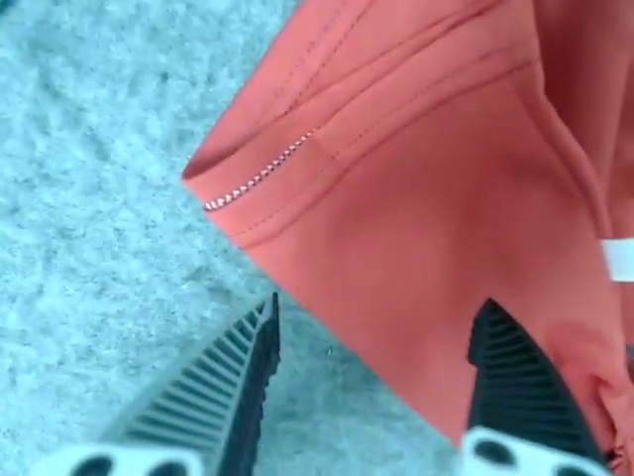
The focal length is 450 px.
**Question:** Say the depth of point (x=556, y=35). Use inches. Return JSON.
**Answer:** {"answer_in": 5.2}

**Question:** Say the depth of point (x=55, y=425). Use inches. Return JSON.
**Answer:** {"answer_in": 8.3}

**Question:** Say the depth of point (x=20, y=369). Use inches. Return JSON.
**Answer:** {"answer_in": 7.8}

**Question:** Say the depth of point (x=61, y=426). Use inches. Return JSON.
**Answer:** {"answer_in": 8.3}

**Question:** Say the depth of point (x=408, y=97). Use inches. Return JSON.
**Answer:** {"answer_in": 5.3}

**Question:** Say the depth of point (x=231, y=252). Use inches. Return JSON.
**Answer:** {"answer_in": 6.4}

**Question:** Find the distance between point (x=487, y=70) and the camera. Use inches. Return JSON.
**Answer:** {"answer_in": 5.3}

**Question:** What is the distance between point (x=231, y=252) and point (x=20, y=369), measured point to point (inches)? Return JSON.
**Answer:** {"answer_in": 4.7}

